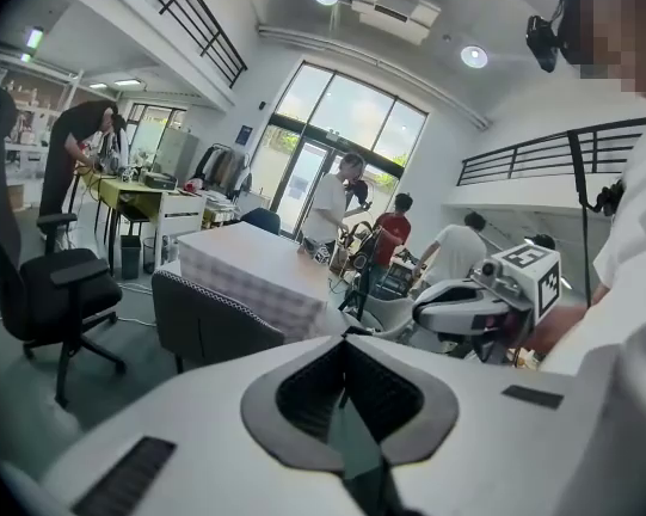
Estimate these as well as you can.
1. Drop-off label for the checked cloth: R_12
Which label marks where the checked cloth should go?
Label R_12
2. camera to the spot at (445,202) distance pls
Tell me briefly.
Around 3.6 metres.
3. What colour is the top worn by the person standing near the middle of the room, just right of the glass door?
The person's top is red.
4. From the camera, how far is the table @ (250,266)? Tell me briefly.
I'd say 0.7 metres.
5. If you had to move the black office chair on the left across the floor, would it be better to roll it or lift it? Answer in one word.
Roll
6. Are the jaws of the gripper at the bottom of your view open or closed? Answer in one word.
Open
